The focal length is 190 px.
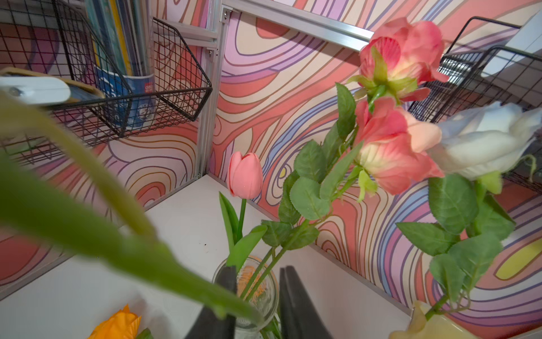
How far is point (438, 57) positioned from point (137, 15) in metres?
0.312

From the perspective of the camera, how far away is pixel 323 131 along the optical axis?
459 millimetres

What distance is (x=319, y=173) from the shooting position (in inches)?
7.59

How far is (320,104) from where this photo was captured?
43.8cm

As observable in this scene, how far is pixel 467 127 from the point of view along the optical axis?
147 millimetres

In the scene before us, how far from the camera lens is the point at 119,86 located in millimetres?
236

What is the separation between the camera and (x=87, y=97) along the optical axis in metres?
0.218

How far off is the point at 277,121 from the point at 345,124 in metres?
0.320

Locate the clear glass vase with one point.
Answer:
[265, 297]

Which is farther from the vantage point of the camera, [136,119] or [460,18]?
[460,18]

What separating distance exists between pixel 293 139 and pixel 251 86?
172mm

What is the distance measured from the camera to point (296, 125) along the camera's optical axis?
0.485m

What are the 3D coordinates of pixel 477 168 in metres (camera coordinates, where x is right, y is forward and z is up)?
(0.164, 0.144, 0.000)

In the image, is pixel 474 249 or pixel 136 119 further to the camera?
pixel 136 119

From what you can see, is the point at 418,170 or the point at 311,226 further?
the point at 311,226

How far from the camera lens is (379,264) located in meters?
0.502

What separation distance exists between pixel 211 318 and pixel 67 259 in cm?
47.7

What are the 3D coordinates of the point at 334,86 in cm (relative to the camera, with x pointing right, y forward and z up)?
(15.8, 41.0, 16.8)

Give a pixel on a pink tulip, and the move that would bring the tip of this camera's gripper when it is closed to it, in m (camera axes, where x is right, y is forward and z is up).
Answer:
(244,176), offset (-0.017, 0.093, 0.044)
